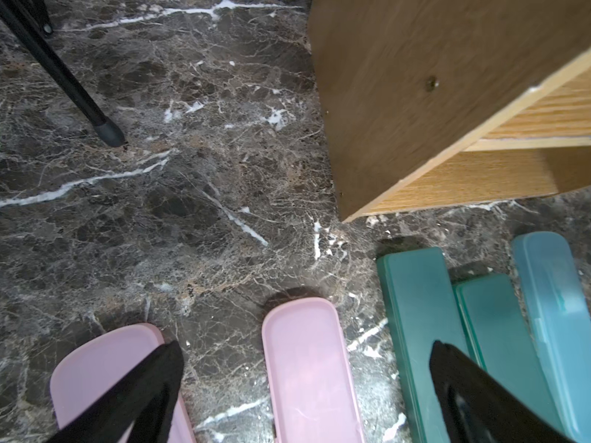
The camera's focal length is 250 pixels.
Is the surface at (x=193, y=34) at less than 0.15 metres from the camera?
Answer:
no
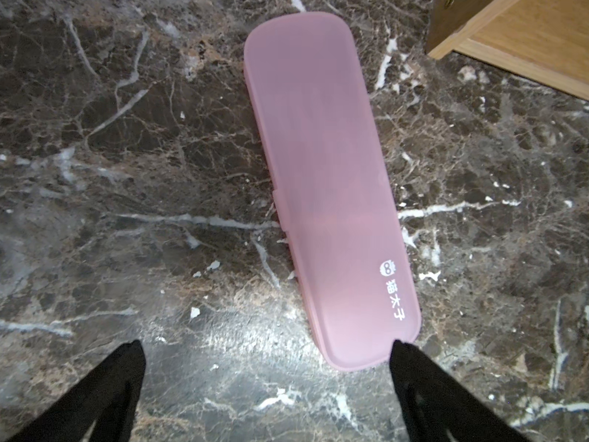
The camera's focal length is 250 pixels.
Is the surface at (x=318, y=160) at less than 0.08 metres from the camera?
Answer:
no
